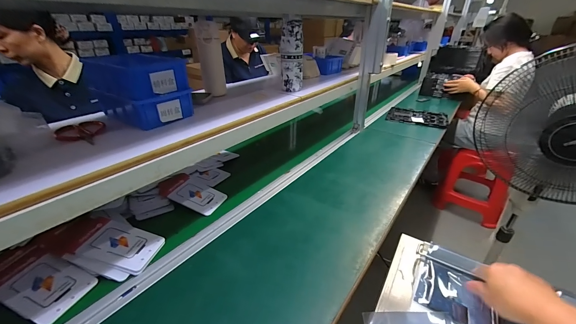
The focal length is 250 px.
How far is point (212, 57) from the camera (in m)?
0.66
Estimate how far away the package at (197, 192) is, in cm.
66.7
